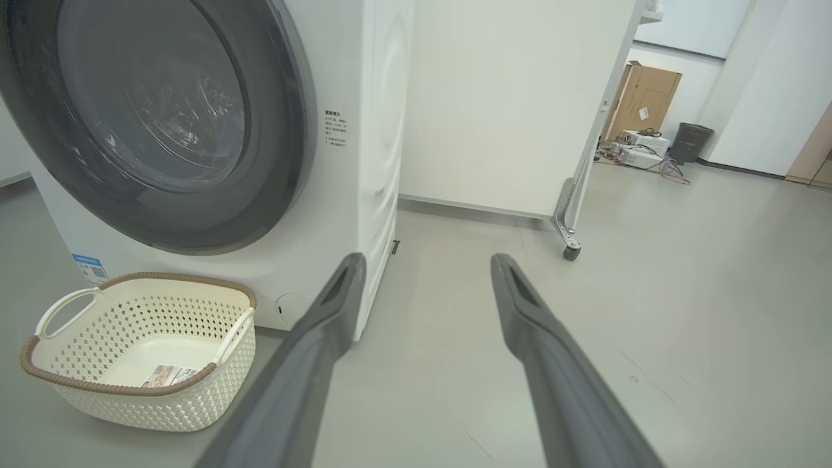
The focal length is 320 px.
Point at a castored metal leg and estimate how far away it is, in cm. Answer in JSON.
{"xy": [559, 220], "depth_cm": 117.9}
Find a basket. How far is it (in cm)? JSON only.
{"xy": [145, 361], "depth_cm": 57.9}
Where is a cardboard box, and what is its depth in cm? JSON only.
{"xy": [648, 85], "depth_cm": 251.1}
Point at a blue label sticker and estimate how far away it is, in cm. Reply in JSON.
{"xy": [91, 267], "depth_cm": 61.1}
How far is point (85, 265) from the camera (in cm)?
61.0
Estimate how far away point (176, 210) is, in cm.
50.6
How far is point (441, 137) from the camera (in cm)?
105.5
